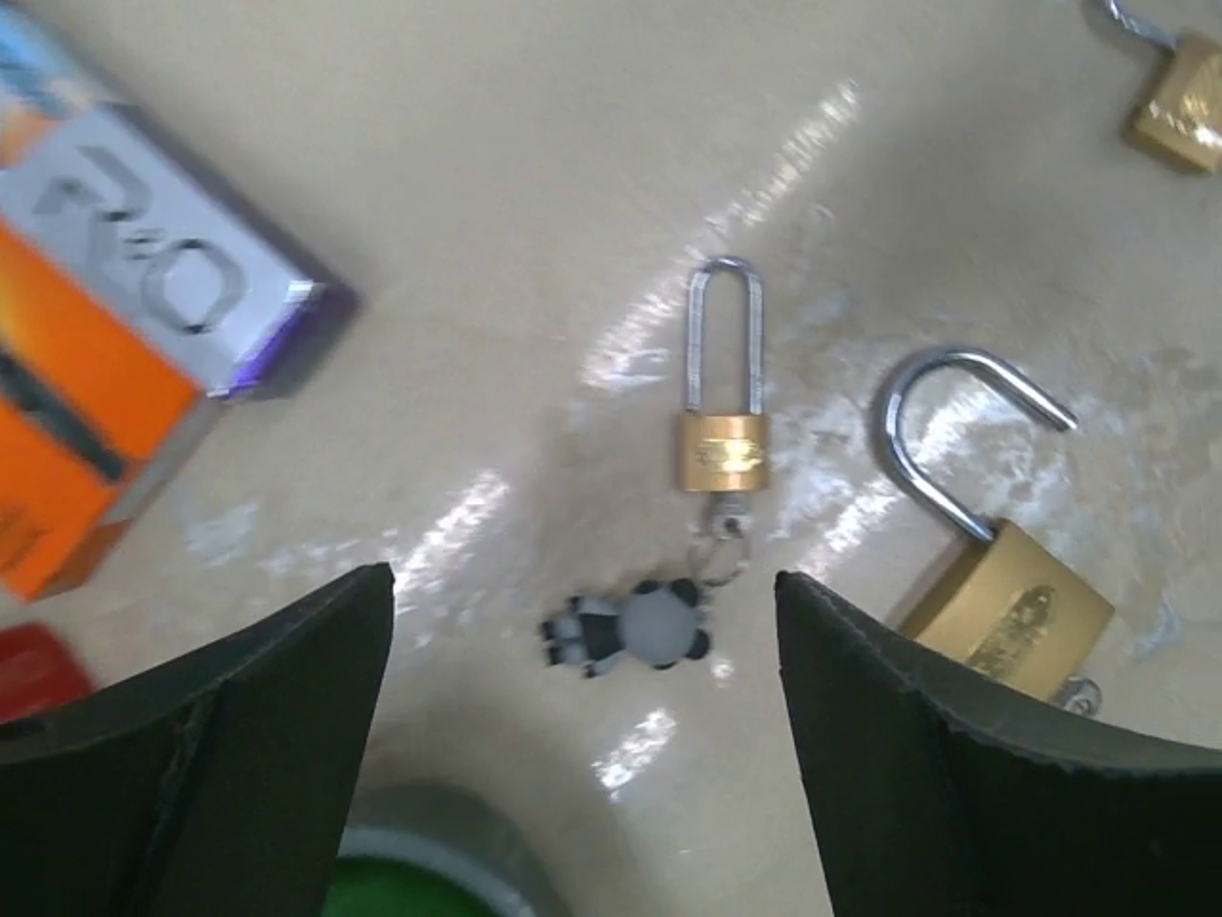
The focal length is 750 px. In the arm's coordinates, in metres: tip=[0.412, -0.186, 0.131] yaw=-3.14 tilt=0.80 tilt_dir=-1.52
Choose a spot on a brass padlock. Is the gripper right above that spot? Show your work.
Brass padlock: at (1007, 612)
Spot straight below the gripper: (610, 518)
Error right in the picture: about 0.136 m
Error up in the picture: about -0.029 m
Picture right, in the arm's axes = (cos(yaw), sin(yaw)) = (cos(-3.14), sin(-3.14)) = (-1.000, -0.002)
Picture up, in the arm's axes = (-sin(yaw), cos(yaw)) = (0.002, -1.000)
Move = error right * picture right + error up * picture up = 0.136 * (-1.000, -0.002) + (-0.029) * (0.002, -1.000) = (-0.136, 0.029) m
Target = tip + move = (0.412, -0.186) + (-0.136, 0.029) = (0.276, -0.157) m
Distance to move = sqrt((-0.136)^2 + 0.029^2) = 0.139 m
Lined up (within 0.02 m)? 0.139 >= 0.02, so no
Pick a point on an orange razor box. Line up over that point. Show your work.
Orange razor box: at (100, 419)
Spot straight below the gripper: (610, 518)
Error right in the picture: about -0.165 m
Error up in the picture: about 0.033 m
Picture right, in the arm's axes = (cos(yaw), sin(yaw)) = (cos(-3.14), sin(-3.14)) = (-1.000, -0.002)
Picture up, in the arm's axes = (-sin(yaw), cos(yaw)) = (0.002, -1.000)
Move = error right * picture right + error up * picture up = -0.165 * (-1.000, -0.002) + 0.033 * (0.002, -1.000) = (0.165, -0.033) m
Target = tip + move = (0.412, -0.186) + (0.165, -0.033) = (0.577, -0.219) m
Distance to move = sqrt(0.165^2 + (-0.033)^2) = 0.168 m
Lined up before the move (within 0.02 m)? 0.168 >= 0.02, so no
